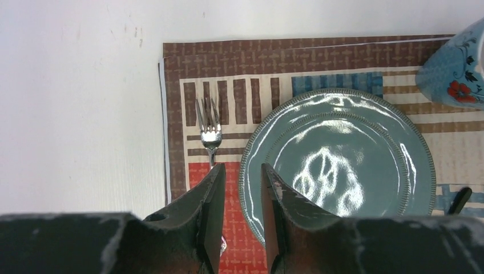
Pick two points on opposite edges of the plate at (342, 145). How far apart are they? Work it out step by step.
Physical size: about 21.2 cm
Edge pixels: (239, 176), (425, 142)
Size in the image = sqrt((425 - 239)^2 + (176 - 142)^2) = 189 px
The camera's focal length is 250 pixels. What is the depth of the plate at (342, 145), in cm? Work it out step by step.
Distance from the camera = focal length * physical size / size in the image = 250 * 21.2 / 189 = 28.0 cm
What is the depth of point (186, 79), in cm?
31.3
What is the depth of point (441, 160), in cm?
29.1
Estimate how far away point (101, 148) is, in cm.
32.9
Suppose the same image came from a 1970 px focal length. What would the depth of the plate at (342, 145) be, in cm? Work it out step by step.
Distance from the camera = focal length * physical size / size in the image = 1970 * 21.2 / 189 = 221.0 cm
